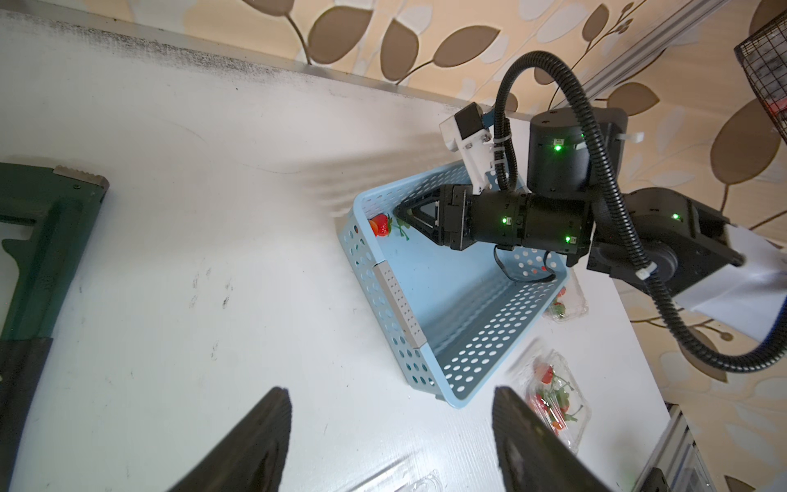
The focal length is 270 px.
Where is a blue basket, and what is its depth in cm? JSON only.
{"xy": [455, 315], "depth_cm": 37.8}
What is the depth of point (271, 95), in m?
0.342
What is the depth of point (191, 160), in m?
0.273
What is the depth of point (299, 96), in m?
0.362
